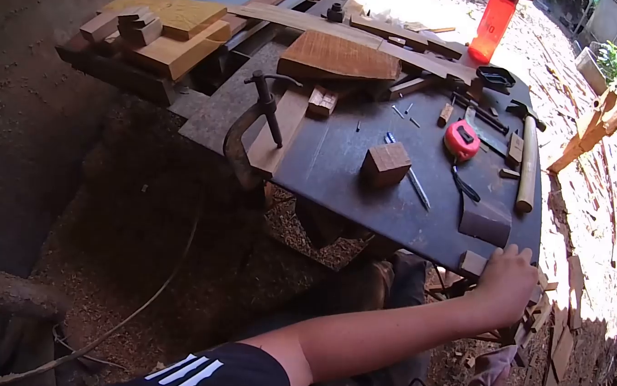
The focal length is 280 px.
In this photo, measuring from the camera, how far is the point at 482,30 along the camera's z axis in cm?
51.3

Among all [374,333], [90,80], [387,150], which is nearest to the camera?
[374,333]

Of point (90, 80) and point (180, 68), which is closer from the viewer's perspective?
point (180, 68)

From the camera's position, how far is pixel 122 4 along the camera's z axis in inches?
17.95

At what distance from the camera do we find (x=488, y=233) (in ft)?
1.19

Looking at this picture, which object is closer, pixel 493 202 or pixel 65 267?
pixel 493 202

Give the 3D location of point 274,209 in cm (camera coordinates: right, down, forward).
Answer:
(-13.5, 6.4, 111.4)

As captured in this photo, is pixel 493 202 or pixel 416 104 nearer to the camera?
pixel 493 202

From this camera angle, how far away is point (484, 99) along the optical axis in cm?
50.4

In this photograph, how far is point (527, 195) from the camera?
0.38 metres

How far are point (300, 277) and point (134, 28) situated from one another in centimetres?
91.7

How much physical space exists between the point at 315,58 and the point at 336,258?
34.00 inches

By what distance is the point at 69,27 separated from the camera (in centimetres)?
56.7

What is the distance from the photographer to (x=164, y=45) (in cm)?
39.3

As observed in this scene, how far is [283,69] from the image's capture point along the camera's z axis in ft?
1.41

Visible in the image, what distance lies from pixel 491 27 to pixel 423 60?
260mm

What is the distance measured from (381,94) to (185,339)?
966mm

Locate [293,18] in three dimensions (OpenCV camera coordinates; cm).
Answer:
(-2.4, -36.8, 51.4)

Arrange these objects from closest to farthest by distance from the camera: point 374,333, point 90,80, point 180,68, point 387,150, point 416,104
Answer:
1. point 374,333
2. point 387,150
3. point 180,68
4. point 416,104
5. point 90,80

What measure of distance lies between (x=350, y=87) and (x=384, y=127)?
0.283 ft

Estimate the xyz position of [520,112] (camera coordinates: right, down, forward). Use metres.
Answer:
(0.513, -0.178, 0.506)

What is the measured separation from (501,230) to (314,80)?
38.5 cm

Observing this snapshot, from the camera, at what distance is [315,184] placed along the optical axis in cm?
38.7
